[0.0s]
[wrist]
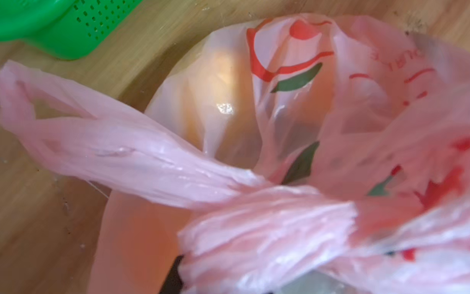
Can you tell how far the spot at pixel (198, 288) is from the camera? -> 0.077 meters
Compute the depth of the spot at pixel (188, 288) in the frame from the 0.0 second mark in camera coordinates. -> 0.076 meters
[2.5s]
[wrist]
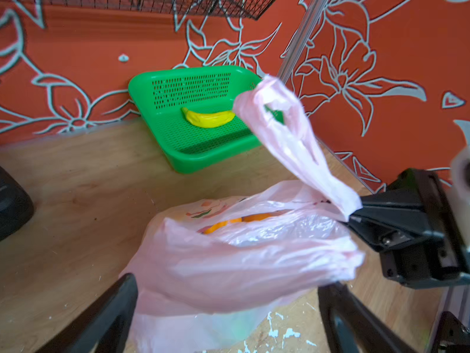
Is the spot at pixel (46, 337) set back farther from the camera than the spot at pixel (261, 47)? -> no
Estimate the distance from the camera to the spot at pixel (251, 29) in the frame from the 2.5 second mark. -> 0.556 meters
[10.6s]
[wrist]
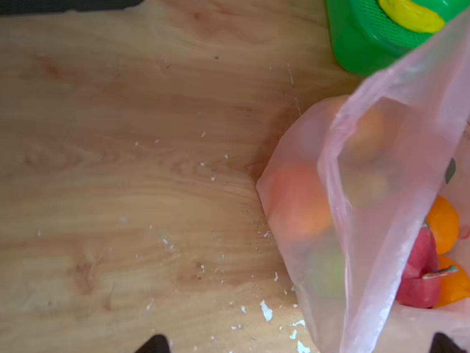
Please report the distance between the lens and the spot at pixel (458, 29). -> 0.154 meters
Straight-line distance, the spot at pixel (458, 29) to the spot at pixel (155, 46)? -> 0.292 meters
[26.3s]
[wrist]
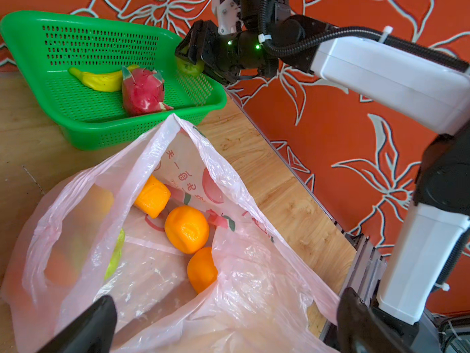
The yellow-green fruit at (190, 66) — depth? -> 0.441 meters
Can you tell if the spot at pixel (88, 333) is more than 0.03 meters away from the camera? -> yes
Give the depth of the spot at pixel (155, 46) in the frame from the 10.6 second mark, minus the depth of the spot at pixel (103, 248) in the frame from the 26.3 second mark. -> 0.153 meters
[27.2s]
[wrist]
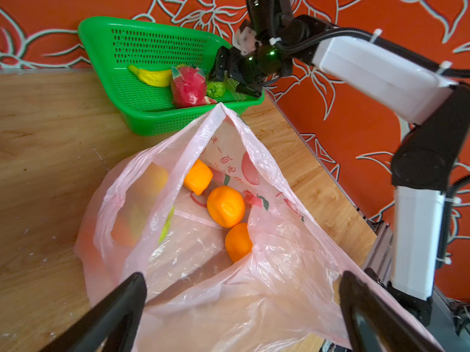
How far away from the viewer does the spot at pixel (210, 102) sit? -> 0.488 meters
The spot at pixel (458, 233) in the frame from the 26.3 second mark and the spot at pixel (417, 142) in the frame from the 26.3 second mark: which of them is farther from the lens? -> the spot at pixel (417, 142) in the frame from the 26.3 second mark
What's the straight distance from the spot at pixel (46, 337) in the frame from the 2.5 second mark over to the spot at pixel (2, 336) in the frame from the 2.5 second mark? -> 0.046 meters
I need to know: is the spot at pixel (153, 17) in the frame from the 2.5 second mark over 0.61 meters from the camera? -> no
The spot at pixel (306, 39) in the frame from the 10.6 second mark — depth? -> 0.396 meters
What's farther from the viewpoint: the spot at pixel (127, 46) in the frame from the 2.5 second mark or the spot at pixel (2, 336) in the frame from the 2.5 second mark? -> the spot at pixel (127, 46) in the frame from the 2.5 second mark
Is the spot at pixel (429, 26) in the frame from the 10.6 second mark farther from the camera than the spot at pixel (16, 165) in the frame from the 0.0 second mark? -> yes
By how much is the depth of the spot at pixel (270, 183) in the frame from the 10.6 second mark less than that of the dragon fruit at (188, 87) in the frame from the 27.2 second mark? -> 0.149 meters
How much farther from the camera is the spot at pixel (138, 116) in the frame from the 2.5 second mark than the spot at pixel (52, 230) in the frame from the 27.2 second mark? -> 0.224 meters
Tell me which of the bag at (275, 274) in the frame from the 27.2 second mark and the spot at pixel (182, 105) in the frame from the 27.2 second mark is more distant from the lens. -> the spot at pixel (182, 105) in the frame from the 27.2 second mark
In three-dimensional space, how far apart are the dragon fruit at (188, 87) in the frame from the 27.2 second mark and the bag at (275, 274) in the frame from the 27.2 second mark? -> 0.401 meters
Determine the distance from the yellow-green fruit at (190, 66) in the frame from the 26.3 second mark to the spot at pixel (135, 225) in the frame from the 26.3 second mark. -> 0.297 meters
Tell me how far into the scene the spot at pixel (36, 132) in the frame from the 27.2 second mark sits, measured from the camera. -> 0.349 meters
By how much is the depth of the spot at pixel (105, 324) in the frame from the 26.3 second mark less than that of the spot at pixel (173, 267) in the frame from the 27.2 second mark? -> 0.251 meters
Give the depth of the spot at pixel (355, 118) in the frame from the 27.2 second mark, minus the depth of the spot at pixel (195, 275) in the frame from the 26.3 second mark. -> 0.269 meters
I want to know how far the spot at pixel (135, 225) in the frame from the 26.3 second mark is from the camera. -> 0.377 meters
